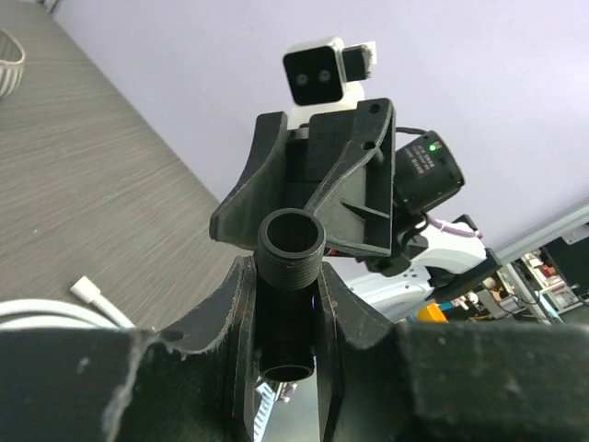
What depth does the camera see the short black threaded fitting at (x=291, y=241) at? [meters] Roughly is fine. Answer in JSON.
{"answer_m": 0.12}

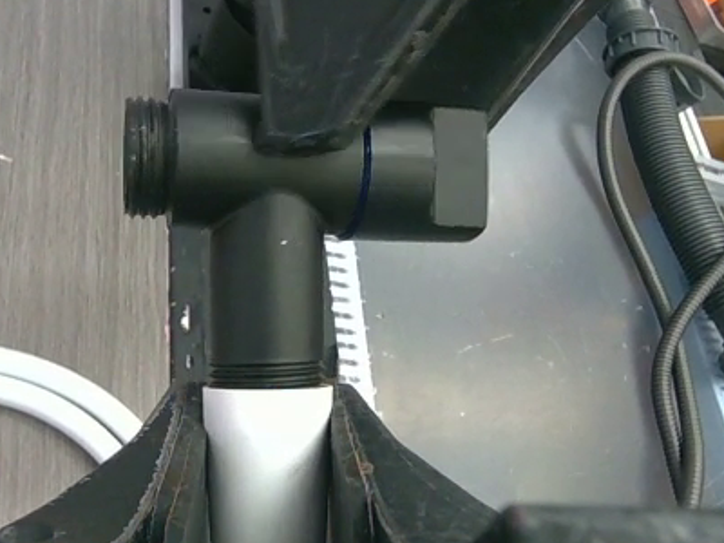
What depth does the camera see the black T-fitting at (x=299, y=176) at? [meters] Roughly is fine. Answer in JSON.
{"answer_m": 0.12}

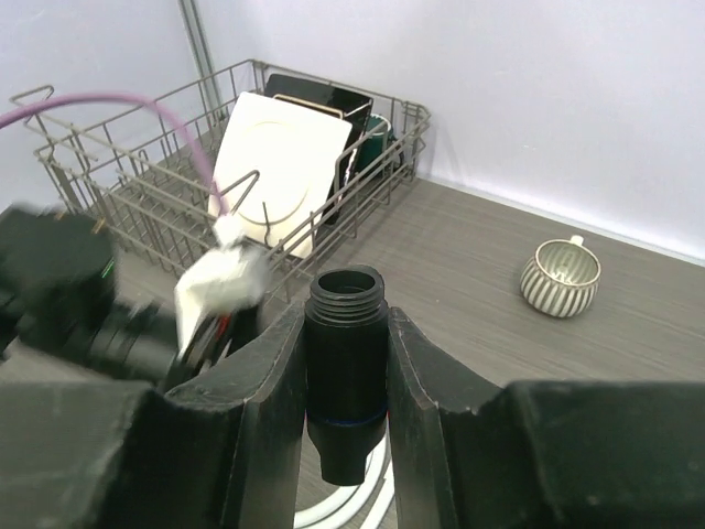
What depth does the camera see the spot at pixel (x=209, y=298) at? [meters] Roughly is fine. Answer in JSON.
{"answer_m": 0.26}

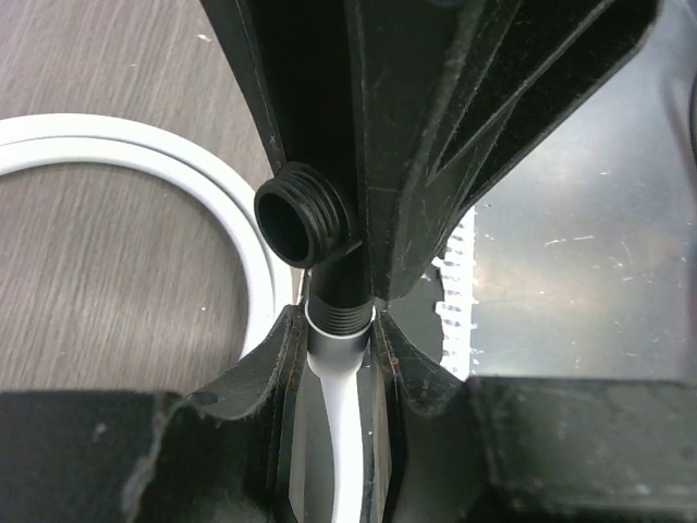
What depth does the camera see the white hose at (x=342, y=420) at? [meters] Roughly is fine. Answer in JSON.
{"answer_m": 0.17}

